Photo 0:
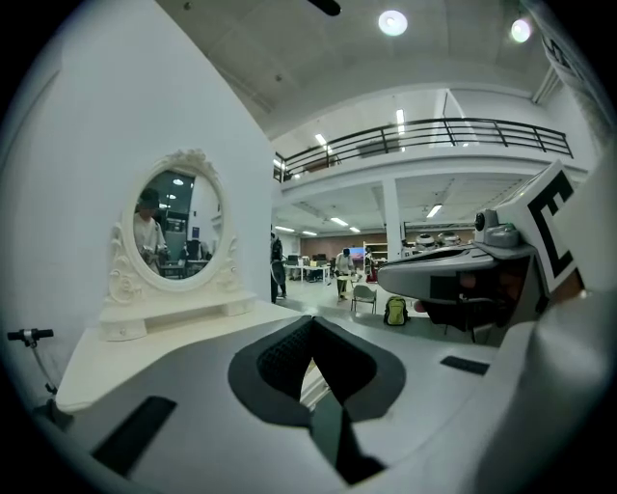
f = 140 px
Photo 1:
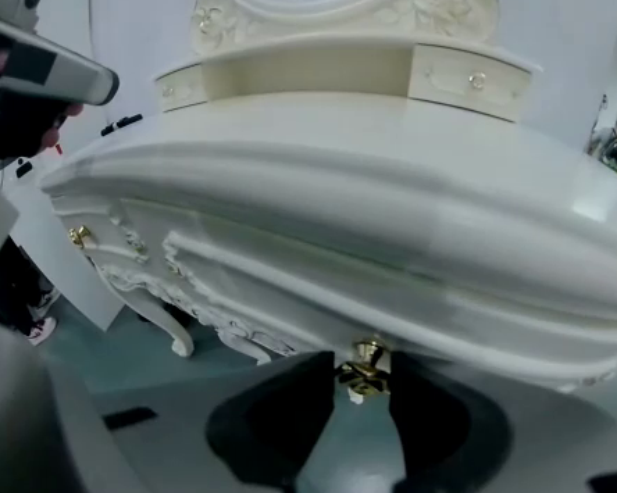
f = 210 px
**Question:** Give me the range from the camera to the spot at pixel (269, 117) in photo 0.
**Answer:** Looks like 346 cm.

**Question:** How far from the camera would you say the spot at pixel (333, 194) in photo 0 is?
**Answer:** Looks like 312 cm.

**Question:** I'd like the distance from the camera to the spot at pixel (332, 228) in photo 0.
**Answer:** About 495 cm from the camera.

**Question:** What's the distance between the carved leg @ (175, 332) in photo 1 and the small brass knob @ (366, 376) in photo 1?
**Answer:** 80 cm or so.

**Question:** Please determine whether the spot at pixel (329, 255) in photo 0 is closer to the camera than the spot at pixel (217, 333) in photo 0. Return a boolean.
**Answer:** false

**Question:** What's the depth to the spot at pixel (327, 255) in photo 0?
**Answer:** About 514 cm.

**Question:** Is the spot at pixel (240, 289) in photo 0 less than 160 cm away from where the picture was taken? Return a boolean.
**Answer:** true

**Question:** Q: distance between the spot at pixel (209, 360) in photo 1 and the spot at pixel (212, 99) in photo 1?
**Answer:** Around 80 cm.

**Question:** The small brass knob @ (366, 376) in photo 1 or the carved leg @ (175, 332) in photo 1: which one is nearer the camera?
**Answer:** Pretty sure it's the small brass knob.

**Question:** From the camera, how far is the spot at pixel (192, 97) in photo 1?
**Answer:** About 37 cm.

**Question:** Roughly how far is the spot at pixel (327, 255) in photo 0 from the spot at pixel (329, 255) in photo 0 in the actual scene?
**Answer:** About 7 cm.

